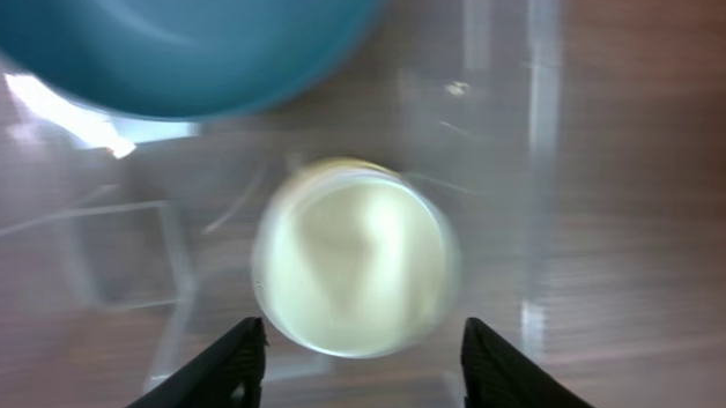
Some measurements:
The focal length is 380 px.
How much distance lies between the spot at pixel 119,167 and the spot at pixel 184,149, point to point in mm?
Approximately 43 millimetres.
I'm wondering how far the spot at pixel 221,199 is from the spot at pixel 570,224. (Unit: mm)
Approximately 269 millimetres.
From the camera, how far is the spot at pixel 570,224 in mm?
Approximately 301 millimetres.
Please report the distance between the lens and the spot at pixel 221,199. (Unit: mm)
Approximately 257 millimetres.
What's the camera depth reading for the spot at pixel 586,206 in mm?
Approximately 298 millimetres.
